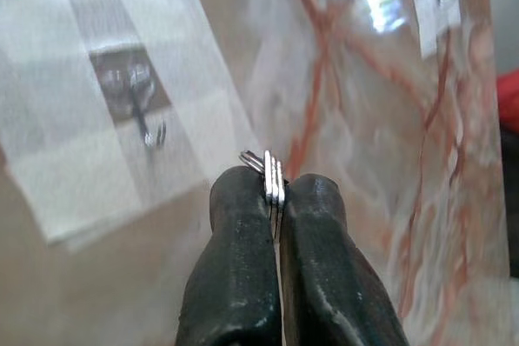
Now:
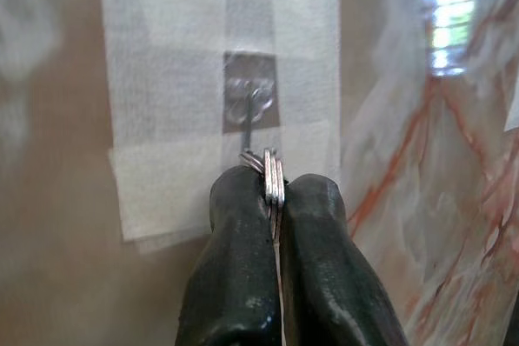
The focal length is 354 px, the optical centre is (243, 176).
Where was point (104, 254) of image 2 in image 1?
[33, 258]
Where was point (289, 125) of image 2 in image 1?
[181, 103]
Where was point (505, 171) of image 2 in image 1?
[439, 94]
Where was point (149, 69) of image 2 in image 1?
[19, 86]
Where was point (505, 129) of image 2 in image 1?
[422, 55]
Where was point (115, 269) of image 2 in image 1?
[49, 270]
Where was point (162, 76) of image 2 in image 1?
[34, 89]
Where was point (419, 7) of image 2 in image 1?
out of view
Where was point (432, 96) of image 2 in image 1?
[328, 43]
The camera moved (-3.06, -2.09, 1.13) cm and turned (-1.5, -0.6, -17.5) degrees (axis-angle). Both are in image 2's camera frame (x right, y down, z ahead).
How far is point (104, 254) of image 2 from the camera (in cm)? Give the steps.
In image 1: (33, 258)
Lens distortion: small
With the camera's turn undone = (33, 258) rotated by (1.5, 0.6, 17.5) degrees = (25, 182)
Parallax in x = 25 - 104 = -79 px
Pixels from centre = 25 - 243 = -218 px
Depth = (focal length * move right - pixels from centre * move ahead) / parallax = (354 * (-3.06) - (-218) * 1.13) / (-79) = (-1083.24 - (-246.34)) / (-79) = -836.9 / (-79) = 10.6 cm
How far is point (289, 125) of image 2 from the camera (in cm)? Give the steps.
In image 1: (181, 103)
Lens distortion: small
With the camera's turn undone = (181, 103) rotated by (1.5, 0.6, 17.5) degrees = (211, 79)
Parallax in x = 211 - 289 = -78 px
Pixels from centre = 211 - 243 = -32 px
Depth = (focal length * move right - pixels from centre * move ahead) / parallax = (354 * (-3.06) - (-32) * 1.13) / (-78) = (-1083.24 - (-36.16)) / (-78) = -1047.08 / (-78) = 13.4 cm
